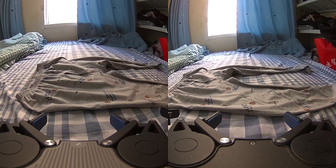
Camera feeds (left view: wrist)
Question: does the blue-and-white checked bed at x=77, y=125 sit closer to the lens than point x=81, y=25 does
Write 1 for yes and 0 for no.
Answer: 1

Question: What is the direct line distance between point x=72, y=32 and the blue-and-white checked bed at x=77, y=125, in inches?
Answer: ~55.5 in.

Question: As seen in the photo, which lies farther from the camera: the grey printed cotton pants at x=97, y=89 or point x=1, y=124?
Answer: The grey printed cotton pants at x=97, y=89.

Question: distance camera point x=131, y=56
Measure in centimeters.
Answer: ~69.8 cm.

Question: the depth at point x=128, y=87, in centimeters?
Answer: ~30.8 cm.

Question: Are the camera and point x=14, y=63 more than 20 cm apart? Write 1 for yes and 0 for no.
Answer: 1

